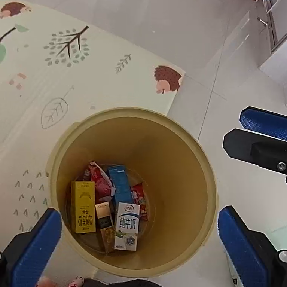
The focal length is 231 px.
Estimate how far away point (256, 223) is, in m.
0.715
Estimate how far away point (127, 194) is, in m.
0.555
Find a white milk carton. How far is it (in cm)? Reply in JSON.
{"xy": [127, 226], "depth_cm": 51.5}
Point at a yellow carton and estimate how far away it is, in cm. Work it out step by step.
Location: (84, 207)
Edges: (71, 207), (95, 206)
Size in the image = √((95 - 71)² + (207 - 206)²) = 24 px
Actual size ≈ 5.6 cm
Distance = focal length × actual size / size in the image = 231 × 5.6 / 24 = 53.9 cm
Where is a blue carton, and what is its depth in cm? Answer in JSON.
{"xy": [119, 178], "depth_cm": 56.8}
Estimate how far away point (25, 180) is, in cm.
55.2
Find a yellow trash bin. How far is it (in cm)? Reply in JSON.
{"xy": [176, 139], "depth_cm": 43.6}
